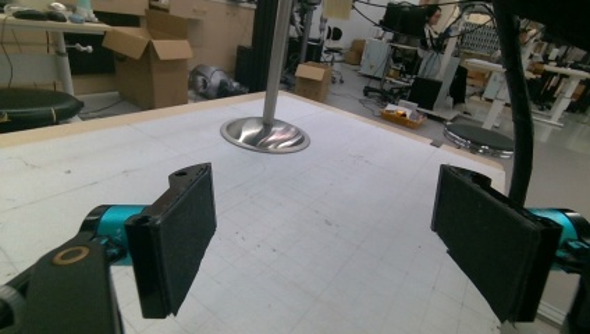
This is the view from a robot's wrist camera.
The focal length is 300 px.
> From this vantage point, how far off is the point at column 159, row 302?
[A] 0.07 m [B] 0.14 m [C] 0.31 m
A
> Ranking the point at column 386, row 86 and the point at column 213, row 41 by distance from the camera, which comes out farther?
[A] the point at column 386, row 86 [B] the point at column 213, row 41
A
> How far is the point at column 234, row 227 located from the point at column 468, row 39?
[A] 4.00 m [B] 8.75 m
A
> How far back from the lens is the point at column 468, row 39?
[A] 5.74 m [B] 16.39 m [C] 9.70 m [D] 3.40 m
D
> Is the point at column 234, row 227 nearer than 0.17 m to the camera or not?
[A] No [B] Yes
A
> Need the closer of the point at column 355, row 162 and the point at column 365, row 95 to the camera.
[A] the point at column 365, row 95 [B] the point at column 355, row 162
B
